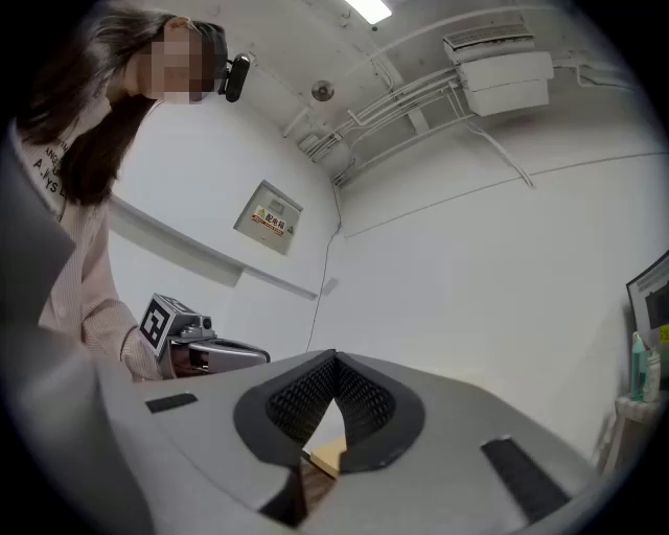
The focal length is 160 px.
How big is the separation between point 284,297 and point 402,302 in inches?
33.32

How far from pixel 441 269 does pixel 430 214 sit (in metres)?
0.451

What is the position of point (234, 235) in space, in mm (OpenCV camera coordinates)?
(-690, -226, 960)

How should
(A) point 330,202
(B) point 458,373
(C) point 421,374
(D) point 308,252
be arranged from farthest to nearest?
(A) point 330,202
(D) point 308,252
(B) point 458,373
(C) point 421,374

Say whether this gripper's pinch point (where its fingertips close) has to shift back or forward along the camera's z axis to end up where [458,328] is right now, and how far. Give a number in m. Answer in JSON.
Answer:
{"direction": "forward", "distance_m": 0.561}

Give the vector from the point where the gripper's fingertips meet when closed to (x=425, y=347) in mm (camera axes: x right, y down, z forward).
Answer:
(493, 373, 633)

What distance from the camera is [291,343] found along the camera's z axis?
3.657 feet

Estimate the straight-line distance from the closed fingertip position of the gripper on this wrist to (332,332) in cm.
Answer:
119.7

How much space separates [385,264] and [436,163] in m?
1.101

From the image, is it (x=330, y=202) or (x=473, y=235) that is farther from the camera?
(x=330, y=202)

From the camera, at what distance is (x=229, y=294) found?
0.945 m

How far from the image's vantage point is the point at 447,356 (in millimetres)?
643

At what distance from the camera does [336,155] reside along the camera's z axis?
1.663 metres

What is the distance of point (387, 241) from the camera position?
4.025 ft

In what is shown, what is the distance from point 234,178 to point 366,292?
1.355 meters

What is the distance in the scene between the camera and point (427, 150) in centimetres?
129.1

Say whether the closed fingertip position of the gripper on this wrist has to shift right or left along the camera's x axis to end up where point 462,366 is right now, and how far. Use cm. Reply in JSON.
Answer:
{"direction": "right", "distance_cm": 62.2}

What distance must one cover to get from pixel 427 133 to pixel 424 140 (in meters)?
0.091

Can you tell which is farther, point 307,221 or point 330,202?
point 330,202

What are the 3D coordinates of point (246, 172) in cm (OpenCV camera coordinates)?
(-74.2, -79.2, 108.8)

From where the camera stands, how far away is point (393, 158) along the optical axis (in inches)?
61.08

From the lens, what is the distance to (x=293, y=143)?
1556 millimetres

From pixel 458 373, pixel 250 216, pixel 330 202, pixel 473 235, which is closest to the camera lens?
pixel 458 373

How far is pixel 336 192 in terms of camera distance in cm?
190.8

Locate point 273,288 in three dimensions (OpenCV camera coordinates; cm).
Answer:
(-46.4, 14.9, 112.0)

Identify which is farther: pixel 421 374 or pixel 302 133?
pixel 302 133

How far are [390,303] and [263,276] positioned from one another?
903 mm
